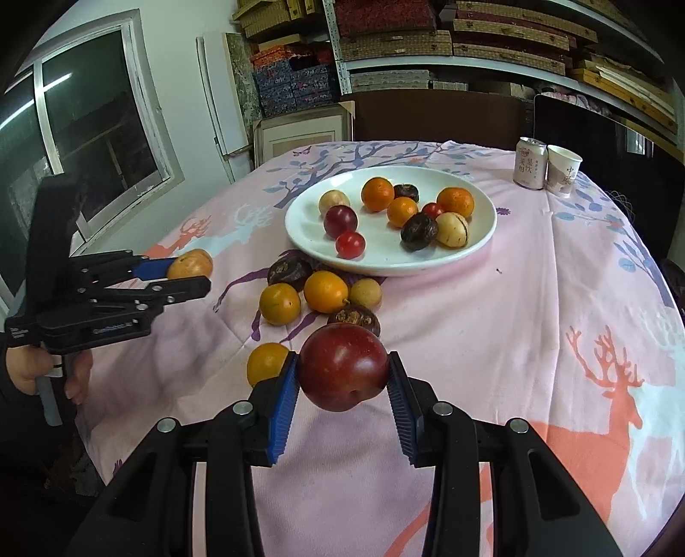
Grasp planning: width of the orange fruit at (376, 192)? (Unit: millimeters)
Approximately 42mm
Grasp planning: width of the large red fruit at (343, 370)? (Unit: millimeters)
Approximately 39mm
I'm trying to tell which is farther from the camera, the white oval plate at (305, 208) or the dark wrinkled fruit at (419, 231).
The white oval plate
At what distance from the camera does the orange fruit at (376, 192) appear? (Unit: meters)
Approximately 0.316m
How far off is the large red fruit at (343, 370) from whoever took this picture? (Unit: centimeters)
Approximately 10.1cm
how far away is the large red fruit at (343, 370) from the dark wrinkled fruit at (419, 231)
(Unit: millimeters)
Approximately 189mm
